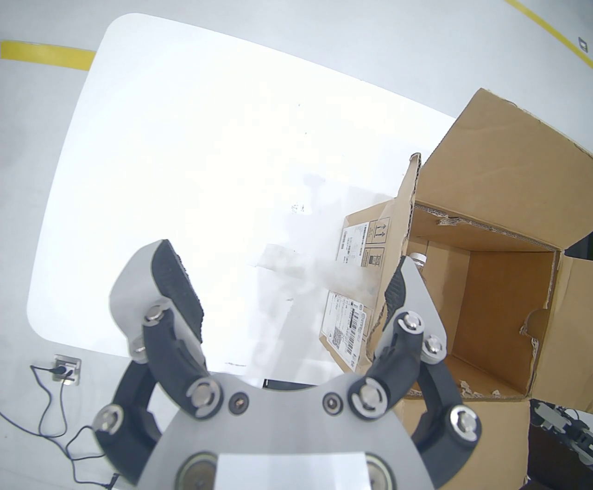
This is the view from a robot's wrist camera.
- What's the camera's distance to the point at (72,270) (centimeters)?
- 34.5cm
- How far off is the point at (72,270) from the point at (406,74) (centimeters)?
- 154.7cm
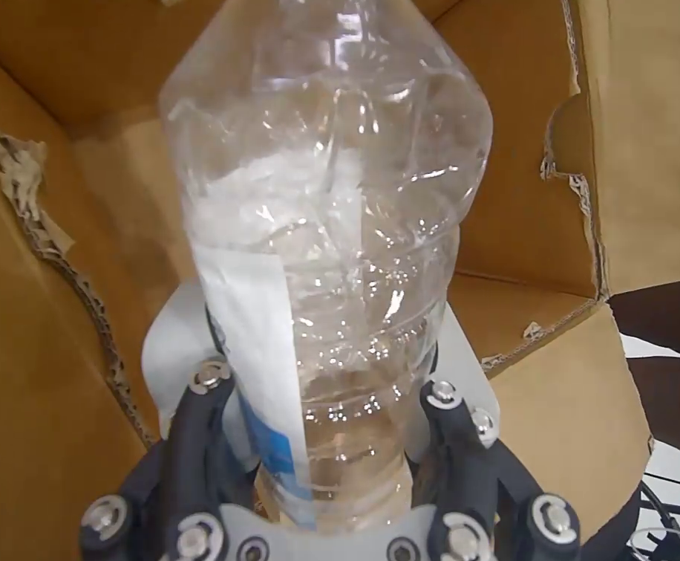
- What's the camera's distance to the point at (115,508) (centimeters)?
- 5.9cm
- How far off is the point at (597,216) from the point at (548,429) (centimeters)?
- 14.5cm
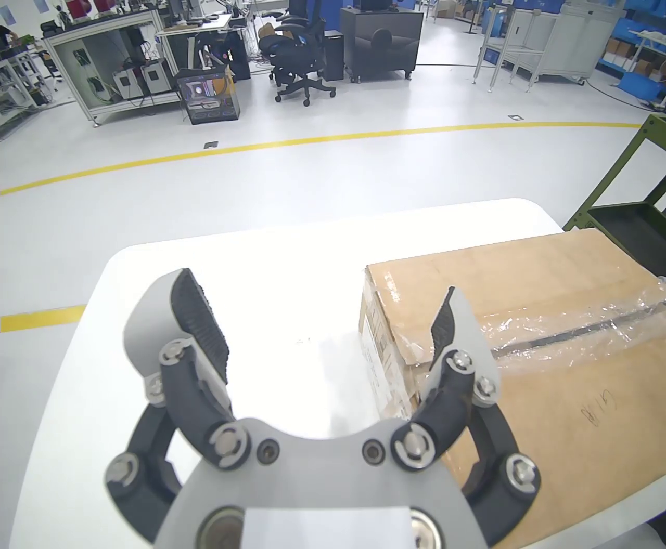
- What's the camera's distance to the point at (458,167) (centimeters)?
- 172.9cm
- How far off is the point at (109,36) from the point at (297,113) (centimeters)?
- 202.3cm
